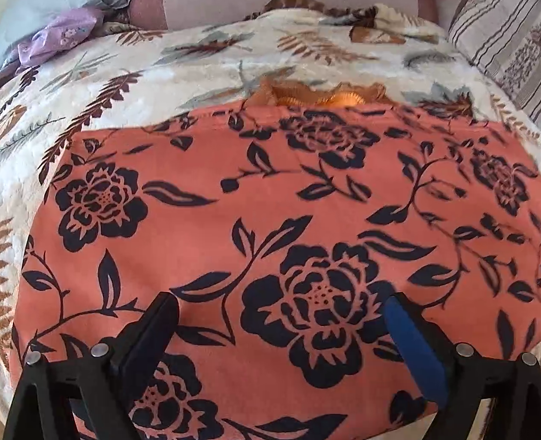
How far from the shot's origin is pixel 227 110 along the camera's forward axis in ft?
0.712

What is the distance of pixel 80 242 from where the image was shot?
12.9cm

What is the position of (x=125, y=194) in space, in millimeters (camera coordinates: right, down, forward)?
(-95, -17, 153)

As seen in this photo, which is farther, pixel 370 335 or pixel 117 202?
pixel 117 202

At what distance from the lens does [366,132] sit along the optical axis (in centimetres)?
19.5

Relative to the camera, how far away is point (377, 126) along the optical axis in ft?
0.660

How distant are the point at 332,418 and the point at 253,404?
0.034m

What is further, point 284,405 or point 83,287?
point 83,287

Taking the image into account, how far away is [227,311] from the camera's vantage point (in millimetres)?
115

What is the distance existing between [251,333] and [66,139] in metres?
0.296

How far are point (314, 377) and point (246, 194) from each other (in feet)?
0.346

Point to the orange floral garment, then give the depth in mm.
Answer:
[280,226], 140 mm

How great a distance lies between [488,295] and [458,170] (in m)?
0.108

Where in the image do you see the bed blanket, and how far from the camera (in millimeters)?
(194, 68), 294 millimeters

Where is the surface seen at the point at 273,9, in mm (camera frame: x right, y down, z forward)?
(3, -447, 429)

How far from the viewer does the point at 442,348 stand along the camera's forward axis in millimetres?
64

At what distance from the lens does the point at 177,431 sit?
0.268 feet

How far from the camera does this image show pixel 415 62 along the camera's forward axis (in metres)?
0.349

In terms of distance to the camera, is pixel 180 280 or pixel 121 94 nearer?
pixel 180 280
